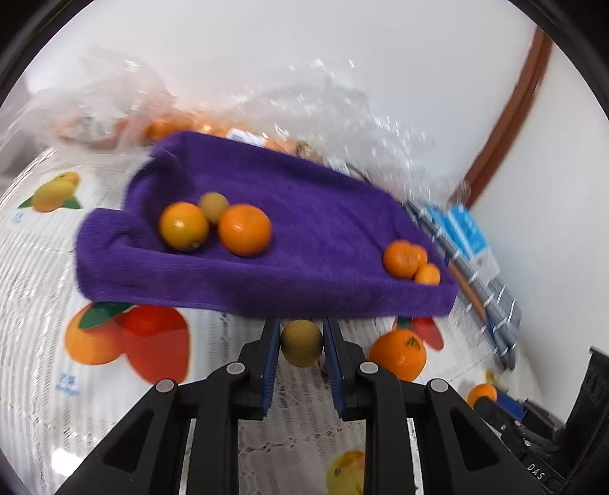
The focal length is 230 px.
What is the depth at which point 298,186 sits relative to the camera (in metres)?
0.301

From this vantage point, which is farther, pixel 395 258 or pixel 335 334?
pixel 395 258

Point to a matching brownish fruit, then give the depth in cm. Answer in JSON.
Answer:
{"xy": [214, 206], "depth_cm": 16.6}

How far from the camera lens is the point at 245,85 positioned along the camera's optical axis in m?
0.306

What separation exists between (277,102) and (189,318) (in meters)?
0.371

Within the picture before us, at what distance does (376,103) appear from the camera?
380 mm

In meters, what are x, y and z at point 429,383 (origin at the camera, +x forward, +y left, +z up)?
(0.068, -0.047, -0.044)

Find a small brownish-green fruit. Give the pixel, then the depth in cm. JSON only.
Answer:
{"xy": [302, 343], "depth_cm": 11.4}

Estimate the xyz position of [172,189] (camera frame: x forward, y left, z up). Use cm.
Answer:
(17.8, 11.4, 6.6)

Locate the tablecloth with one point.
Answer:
(34, 289)

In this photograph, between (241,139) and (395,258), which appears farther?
(241,139)

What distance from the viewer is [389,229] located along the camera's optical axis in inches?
12.84

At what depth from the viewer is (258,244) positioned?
0.167m

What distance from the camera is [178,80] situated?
0.263 m

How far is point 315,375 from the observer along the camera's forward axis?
0.137 metres

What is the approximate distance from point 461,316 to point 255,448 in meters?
0.307

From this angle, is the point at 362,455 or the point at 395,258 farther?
the point at 395,258

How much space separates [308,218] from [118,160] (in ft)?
0.788

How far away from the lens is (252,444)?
0.092 meters

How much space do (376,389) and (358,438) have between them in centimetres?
8.2
